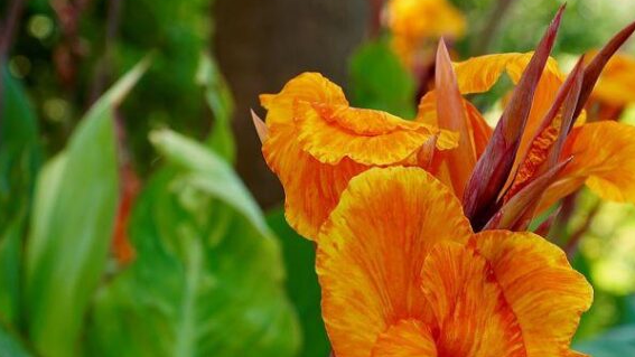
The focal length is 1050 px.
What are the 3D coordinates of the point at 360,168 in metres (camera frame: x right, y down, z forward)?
(0.01, 0.00, 0.35)

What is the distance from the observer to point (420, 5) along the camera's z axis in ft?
5.49

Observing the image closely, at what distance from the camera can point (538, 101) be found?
0.38 metres

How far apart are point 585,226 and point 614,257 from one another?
12.8 feet

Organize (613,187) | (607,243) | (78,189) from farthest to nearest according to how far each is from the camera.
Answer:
(607,243) → (78,189) → (613,187)

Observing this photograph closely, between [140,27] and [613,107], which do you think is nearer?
[613,107]

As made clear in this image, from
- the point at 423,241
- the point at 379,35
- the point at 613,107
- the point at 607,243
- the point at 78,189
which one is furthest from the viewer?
the point at 607,243

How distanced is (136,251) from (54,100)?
2.97m

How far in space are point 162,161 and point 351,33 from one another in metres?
1.15

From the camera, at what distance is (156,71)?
439cm

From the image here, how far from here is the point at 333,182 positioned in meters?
0.35

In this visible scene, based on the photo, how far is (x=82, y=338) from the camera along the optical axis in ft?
2.40

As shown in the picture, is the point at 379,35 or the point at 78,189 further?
the point at 379,35

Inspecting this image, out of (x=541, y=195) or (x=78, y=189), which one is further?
(x=78, y=189)

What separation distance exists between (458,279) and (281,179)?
0.27 feet

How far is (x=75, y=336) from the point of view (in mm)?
828

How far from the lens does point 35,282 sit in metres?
0.86

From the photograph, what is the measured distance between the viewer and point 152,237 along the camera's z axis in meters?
0.75

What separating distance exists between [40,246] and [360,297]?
23.4 inches

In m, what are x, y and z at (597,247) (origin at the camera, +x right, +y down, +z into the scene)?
(1.13, 0.28, 4.18)

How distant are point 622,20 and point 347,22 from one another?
7.97m

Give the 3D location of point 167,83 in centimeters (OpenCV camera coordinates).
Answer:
(-61, -39, 436)

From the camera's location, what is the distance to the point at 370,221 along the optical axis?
319 millimetres
